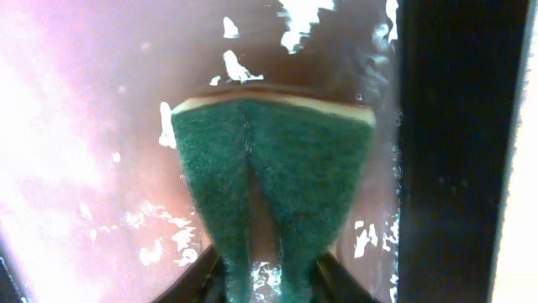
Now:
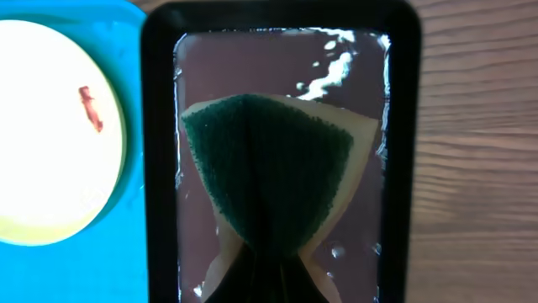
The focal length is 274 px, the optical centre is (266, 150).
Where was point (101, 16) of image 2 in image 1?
out of view
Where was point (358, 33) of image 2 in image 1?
out of view
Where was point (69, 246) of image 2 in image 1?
out of view
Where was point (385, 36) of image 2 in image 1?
out of view
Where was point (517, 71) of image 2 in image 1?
out of view
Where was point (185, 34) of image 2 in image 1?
out of view
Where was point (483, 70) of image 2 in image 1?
out of view
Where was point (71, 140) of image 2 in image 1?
out of view
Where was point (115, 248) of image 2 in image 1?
out of view
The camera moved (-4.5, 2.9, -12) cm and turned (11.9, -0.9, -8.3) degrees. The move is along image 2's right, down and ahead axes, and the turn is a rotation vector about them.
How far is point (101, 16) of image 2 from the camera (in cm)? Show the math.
In image 1: out of view, so can't triangulate
Estimated depth: about 22.1 cm
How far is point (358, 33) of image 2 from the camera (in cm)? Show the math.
In image 1: out of view, so can't triangulate
Estimated depth: about 20.6 cm
